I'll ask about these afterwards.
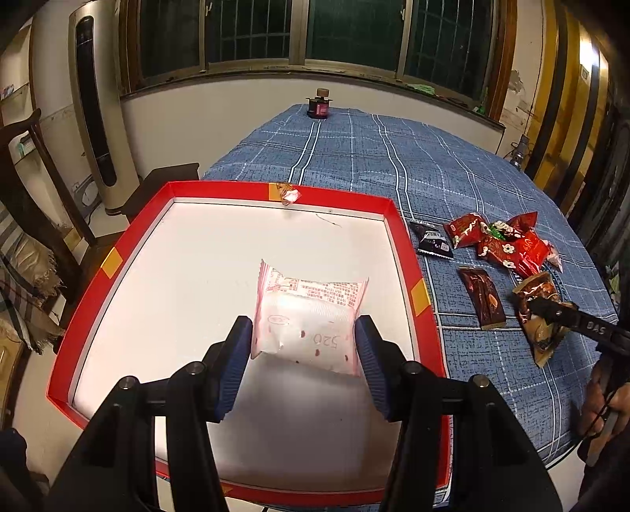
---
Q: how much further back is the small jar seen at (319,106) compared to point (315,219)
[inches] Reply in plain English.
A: Behind point (315,219), at a greater camera distance, sits the small jar seen at (319,106), by 12.9in.
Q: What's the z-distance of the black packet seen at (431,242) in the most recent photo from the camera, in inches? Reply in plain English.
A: From the look of it, the black packet seen at (431,242) in the most recent photo is 9.3in from the camera.
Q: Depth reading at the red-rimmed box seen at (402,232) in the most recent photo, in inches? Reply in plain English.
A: The distance between the lens and the red-rimmed box seen at (402,232) in the most recent photo is 8.5in.
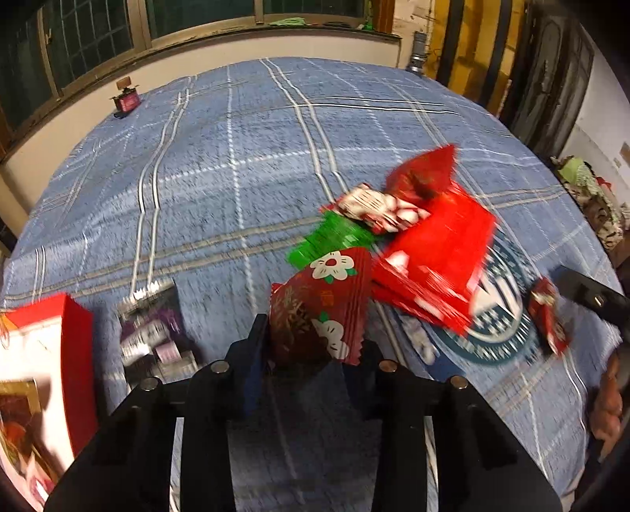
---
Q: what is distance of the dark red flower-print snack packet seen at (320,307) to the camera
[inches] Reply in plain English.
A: The distance from the camera to the dark red flower-print snack packet seen at (320,307) is 3.5in.
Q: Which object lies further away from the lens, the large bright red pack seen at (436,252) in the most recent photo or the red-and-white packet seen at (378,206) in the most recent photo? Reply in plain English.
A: Of the pair the large bright red pack seen at (436,252) in the most recent photo and the red-and-white packet seen at (378,206) in the most recent photo, the one farther out is the red-and-white packet.
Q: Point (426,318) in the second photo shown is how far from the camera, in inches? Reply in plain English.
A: The camera sees point (426,318) in the second photo shown at a depth of 4.7in.
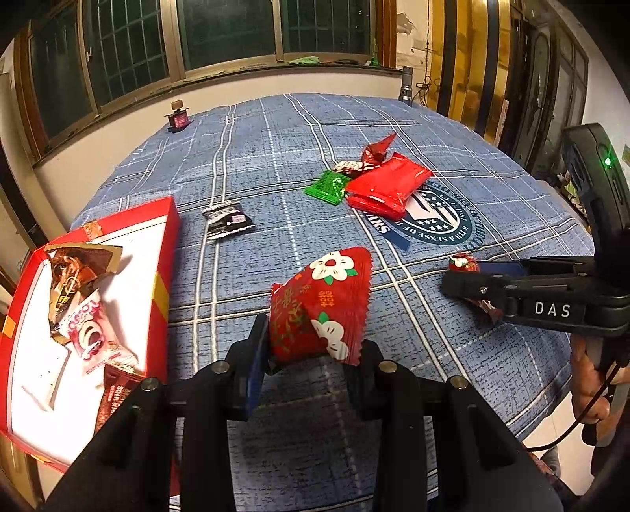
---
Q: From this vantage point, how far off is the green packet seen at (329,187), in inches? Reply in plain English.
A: In camera coordinates, the green packet seen at (329,187) has a depth of 10.5in.
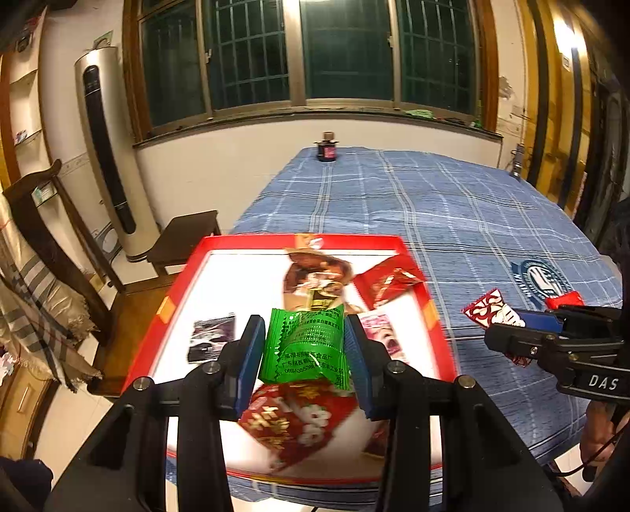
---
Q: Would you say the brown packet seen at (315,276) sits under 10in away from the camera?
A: yes
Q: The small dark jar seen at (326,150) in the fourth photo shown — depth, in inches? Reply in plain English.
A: In camera coordinates, the small dark jar seen at (326,150) in the fourth photo shown has a depth of 26.7in.
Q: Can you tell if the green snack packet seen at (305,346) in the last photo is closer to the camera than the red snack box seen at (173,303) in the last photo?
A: yes
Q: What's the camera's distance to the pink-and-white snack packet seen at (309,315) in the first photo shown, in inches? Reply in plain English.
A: The depth of the pink-and-white snack packet seen at (309,315) in the first photo shown is 5.1in.
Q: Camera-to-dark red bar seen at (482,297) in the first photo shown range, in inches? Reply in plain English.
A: From the lens, the dark red bar seen at (482,297) in the first photo shown is about 7.7in away.
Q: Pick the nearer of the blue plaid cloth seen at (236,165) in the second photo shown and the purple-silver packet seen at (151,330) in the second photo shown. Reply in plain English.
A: Comparing the blue plaid cloth seen at (236,165) in the second photo shown and the purple-silver packet seen at (151,330) in the second photo shown, the smaller distance from the camera belongs to the purple-silver packet.
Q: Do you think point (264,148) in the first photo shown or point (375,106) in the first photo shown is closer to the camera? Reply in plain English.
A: The nearer to the camera, of point (264,148) in the first photo shown and point (375,106) in the first photo shown, is point (264,148) in the first photo shown.
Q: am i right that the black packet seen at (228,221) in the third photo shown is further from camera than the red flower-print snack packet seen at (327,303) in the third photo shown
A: yes
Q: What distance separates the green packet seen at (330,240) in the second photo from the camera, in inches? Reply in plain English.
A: The camera sees the green packet seen at (330,240) in the second photo at a depth of 5.7in.
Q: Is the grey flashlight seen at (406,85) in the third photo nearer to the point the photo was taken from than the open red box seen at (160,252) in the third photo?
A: no
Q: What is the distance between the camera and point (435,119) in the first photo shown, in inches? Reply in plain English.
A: The distance from the camera to point (435,119) in the first photo shown comes out to 45.1in.
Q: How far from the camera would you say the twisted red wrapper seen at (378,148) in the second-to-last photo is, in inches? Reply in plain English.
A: From the lens, the twisted red wrapper seen at (378,148) in the second-to-last photo is about 10.0in away.
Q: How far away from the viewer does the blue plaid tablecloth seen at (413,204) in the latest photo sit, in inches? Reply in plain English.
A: In camera coordinates, the blue plaid tablecloth seen at (413,204) in the latest photo has a depth of 15.6in.
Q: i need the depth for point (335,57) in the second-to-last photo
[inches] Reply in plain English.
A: The distance from the camera to point (335,57) in the second-to-last photo is 44.2in.
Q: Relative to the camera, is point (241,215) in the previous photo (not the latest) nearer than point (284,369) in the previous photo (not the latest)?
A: no
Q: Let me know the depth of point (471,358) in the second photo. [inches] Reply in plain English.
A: Measured from the camera, point (471,358) in the second photo is 4.5in away.
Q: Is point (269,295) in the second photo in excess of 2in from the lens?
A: yes
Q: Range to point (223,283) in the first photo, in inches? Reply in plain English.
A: From the look of it, point (223,283) in the first photo is 7.5in from the camera.
